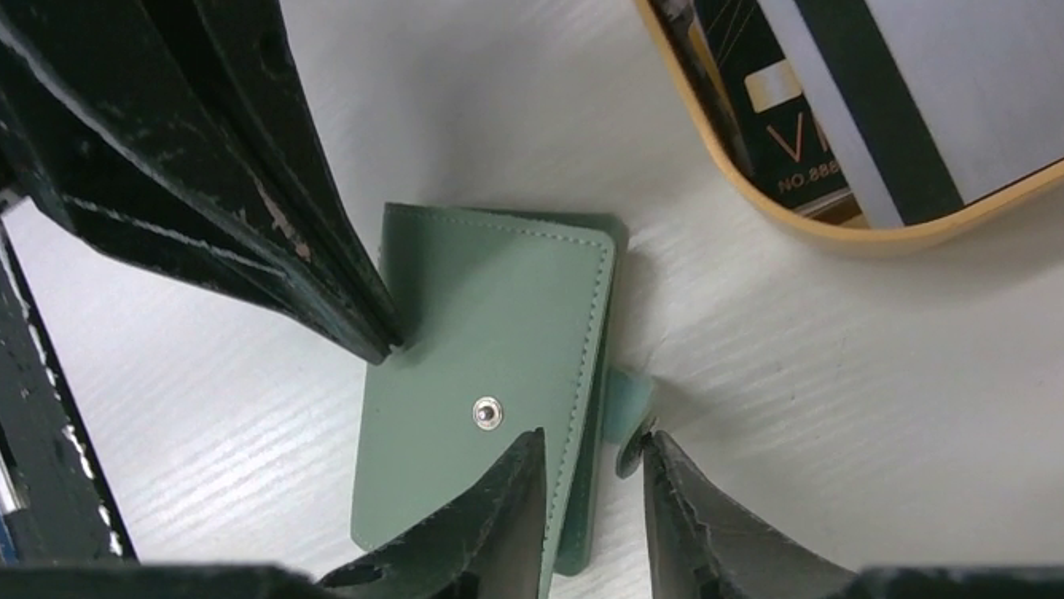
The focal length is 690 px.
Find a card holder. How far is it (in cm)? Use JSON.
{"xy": [497, 276], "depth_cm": 18.5}
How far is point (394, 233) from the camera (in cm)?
19.5
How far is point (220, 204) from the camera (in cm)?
13.9
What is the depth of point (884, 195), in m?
0.153
